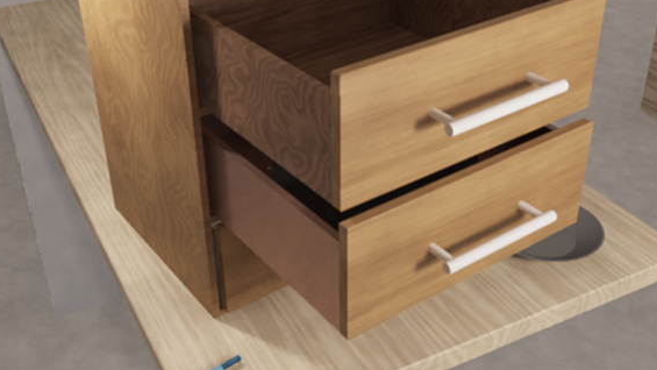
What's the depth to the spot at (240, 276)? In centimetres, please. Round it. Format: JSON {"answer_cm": 93}
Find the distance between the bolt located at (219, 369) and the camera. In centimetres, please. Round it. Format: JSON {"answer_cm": 88}
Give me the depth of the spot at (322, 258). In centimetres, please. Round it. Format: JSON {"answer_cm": 71}
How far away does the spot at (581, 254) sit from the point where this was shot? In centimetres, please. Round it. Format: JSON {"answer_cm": 102}
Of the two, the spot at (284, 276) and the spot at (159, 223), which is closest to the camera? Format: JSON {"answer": "spot at (284, 276)"}
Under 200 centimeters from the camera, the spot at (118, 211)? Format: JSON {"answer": true}
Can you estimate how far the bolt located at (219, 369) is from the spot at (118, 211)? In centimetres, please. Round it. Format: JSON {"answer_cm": 36}
